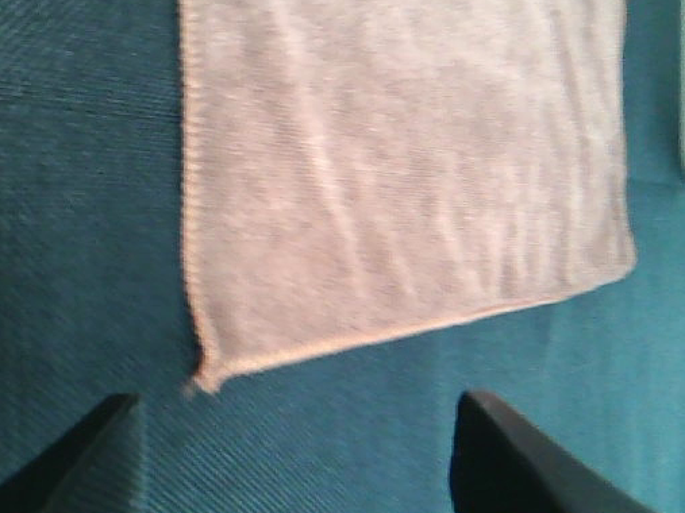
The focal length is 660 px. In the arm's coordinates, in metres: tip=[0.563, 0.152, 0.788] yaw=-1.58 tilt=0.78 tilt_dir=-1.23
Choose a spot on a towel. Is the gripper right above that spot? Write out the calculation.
Towel: pixel (397, 159)
Spot straight below the gripper: (112, 363)
Error right in the image ≈ 0.124 m
Error up in the image ≈ 0.057 m
Image right, in the arm's axes = (cos(yaw), sin(yaw)) = (cos(-1.58), sin(-1.58)) = (-0.009, -1.000)
Image up, in the arm's axes = (-sin(yaw), cos(yaw)) = (1.000, -0.009)
Move = error right × image right + error up × image up = 0.124 × (-0.009, -1.000) + 0.057 × (1.000, -0.009) = (0.056, -0.125) m
Target = tip + move = (0.563, 0.152) + (0.056, -0.125) = (0.619, 0.027) m
Length of the move = √(0.056² + (-0.125)²) = 0.137 m
Lined up (within 0.02 m)? 0.137 ≥ 0.02, so no
